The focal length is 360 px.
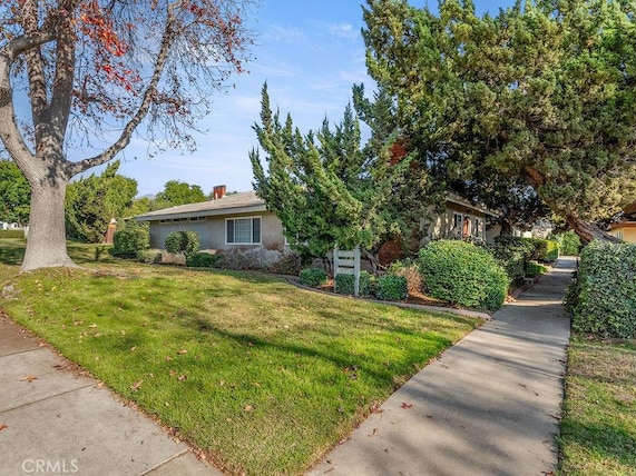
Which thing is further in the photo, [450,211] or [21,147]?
[450,211]

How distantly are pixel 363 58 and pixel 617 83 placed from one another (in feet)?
21.0

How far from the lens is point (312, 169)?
10202 millimetres

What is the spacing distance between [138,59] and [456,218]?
14346 mm

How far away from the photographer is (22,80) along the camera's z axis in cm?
1083

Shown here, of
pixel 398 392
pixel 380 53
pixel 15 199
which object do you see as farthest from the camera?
pixel 15 199

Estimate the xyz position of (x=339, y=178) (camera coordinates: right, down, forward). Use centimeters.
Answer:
(57, -160, 975)

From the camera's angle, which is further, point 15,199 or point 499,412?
point 15,199

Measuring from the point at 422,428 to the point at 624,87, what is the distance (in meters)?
9.70

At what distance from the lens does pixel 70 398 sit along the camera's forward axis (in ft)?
11.4

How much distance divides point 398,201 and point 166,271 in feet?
25.7

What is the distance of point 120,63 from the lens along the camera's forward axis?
8.17 meters

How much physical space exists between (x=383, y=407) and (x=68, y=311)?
557 cm

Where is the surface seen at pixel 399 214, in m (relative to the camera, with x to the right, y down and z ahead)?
(2.35, -0.69, 10.53)

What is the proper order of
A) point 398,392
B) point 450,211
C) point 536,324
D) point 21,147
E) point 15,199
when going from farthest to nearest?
point 15,199 → point 450,211 → point 21,147 → point 536,324 → point 398,392

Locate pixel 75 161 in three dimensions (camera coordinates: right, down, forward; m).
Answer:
(-6.75, -2.12, 9.92)

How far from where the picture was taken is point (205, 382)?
376 centimetres

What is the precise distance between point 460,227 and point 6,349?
17.2 m

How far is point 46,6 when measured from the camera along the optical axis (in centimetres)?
740

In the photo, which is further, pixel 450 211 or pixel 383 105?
pixel 450 211

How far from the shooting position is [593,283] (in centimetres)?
644

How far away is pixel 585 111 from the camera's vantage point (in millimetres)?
8809

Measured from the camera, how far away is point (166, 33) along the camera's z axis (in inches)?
392
